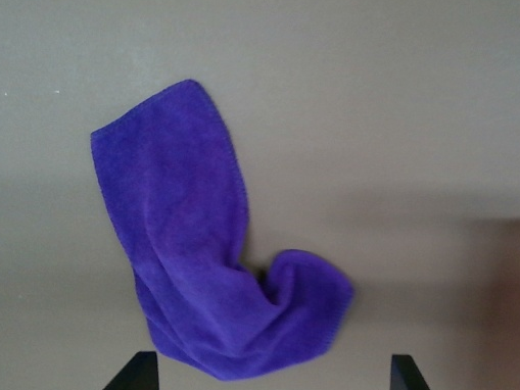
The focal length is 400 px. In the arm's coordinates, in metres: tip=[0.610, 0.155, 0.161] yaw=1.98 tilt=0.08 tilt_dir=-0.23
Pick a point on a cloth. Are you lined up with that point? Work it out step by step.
Cloth: at (164, 160)
Where the gripper would land: (298, 258)
Offset right in the picture ≈ -0.102 m
Offset up in the picture ≈ 0.079 m
Picture right, in the arm's axes = (cos(yaw), sin(yaw)) = (cos(1.98), sin(1.98)) = (-0.398, 0.917)
Picture up, in the arm's axes = (-sin(yaw), cos(yaw)) = (-0.917, -0.398)
Move = offset right · picture right + offset up · picture up = -0.102 · (-0.398, 0.917) + 0.079 · (-0.917, -0.398) = (-0.032, -0.125) m
New position = tip + move = (0.610, 0.155) + (-0.032, -0.125) = (0.578, 0.030) m
Distance to move = √((-0.032)² + (-0.125)²) = 0.129 m
Lined up (within 0.02 m)? 0.129 ≥ 0.02, so no
